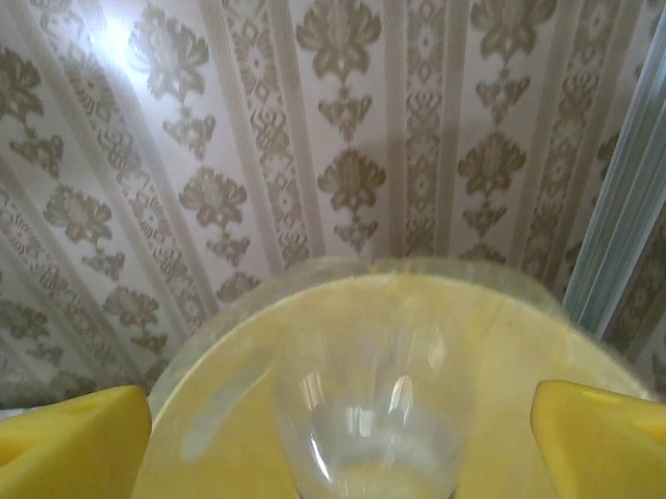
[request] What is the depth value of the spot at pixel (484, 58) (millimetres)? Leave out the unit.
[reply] 344
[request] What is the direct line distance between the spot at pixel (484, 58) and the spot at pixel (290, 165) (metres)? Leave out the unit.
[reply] 0.196
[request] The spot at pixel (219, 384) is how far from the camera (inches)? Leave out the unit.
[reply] 10.1
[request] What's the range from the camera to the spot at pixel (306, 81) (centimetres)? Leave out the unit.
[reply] 34.8
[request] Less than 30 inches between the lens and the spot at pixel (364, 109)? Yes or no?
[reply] yes
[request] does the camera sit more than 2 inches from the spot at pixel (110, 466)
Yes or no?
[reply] yes
